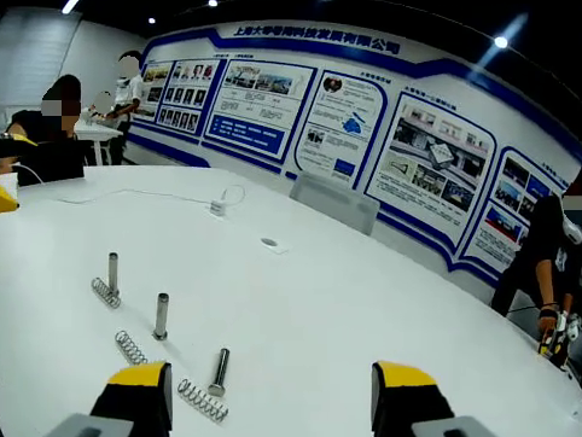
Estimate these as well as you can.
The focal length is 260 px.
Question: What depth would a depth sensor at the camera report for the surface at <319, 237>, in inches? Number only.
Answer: 31.3

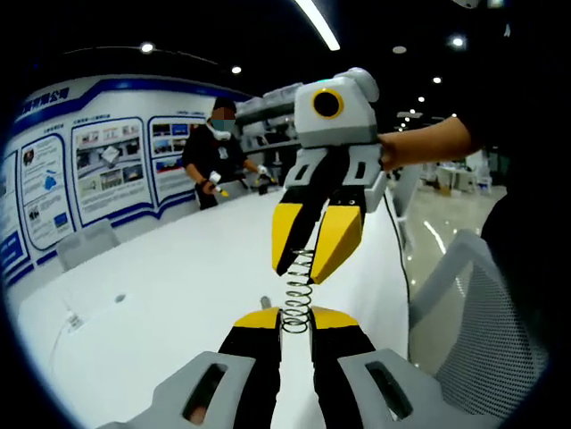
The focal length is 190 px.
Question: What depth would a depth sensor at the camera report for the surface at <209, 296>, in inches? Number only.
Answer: 14.0

